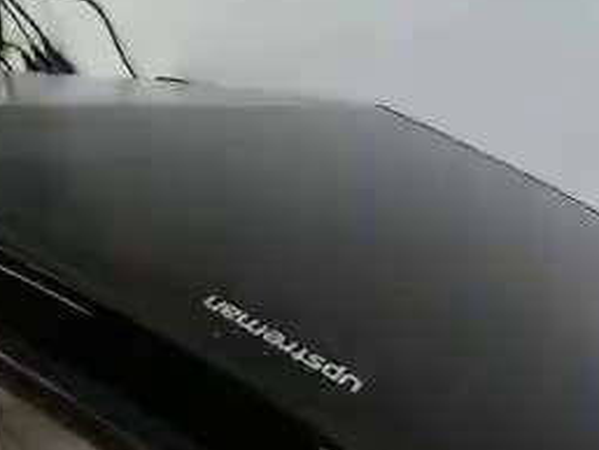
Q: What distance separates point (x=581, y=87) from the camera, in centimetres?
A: 80.7 cm
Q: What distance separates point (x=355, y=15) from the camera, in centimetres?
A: 93.9 cm
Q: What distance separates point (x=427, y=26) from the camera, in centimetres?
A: 89.3 cm
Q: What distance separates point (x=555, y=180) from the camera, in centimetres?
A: 83.3 cm
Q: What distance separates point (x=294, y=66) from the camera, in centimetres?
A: 99.7 cm
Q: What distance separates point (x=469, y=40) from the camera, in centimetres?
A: 86.8 cm
